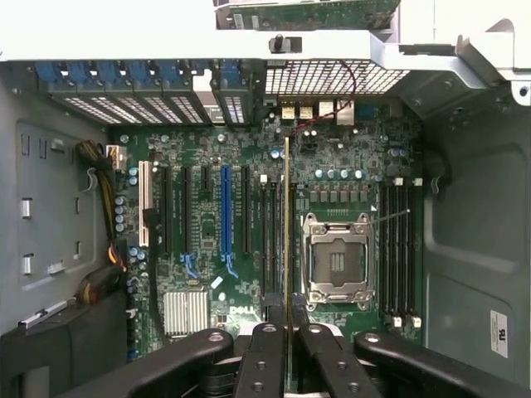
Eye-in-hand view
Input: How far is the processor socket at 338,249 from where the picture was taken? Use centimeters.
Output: Around 33.9 cm
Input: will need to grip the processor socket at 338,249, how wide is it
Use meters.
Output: Around 0.073 m
